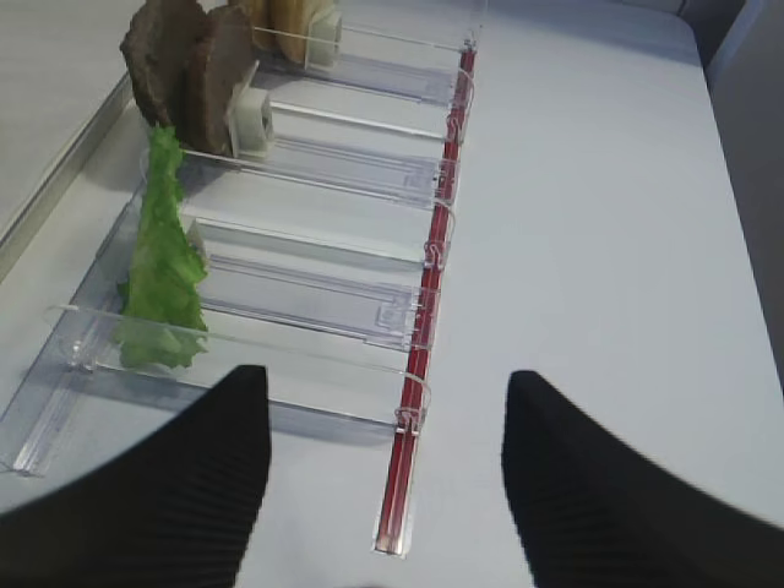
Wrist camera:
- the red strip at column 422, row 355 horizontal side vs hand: right
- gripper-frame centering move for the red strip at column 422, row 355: right: 2 centimeters / down: 9 centimeters
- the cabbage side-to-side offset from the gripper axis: left: 10 centimeters
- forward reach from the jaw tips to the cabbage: 14 centimeters
